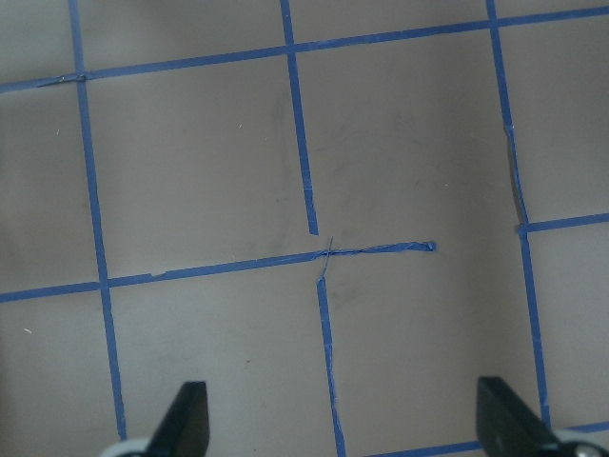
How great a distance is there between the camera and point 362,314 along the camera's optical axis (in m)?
0.50

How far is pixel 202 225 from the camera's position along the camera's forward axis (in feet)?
1.65

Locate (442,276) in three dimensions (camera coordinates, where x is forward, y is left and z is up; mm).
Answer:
(504, -155, -53)

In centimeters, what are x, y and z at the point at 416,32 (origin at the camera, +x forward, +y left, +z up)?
(50.6, -12.7, 22.6)

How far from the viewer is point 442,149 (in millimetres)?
505

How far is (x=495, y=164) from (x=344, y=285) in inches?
8.70

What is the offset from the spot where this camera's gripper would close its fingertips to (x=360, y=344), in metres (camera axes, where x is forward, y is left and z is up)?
(0.342, -0.050, -0.072)

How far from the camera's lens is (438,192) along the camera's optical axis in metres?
0.51

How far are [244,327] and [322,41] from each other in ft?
1.11

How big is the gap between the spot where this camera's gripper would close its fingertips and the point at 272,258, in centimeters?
34.7

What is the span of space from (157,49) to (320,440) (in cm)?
48.3

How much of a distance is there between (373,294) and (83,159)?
0.36 m

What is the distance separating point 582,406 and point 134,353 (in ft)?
1.69

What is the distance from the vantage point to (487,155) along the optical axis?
1.659ft

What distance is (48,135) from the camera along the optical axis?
0.50m

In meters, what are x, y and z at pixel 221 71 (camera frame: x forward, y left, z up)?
(0.504, 0.096, 0.181)

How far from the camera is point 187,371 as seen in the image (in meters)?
0.50

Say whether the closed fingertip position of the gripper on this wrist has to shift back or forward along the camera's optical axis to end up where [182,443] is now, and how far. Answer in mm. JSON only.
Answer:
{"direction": "back", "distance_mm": 43}

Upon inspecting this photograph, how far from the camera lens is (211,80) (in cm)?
50.4

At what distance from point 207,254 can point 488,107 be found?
0.36 metres

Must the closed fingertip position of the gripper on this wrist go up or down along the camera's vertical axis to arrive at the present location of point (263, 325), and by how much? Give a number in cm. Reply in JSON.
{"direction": "down", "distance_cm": 5.0}

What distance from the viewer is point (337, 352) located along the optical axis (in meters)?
0.50
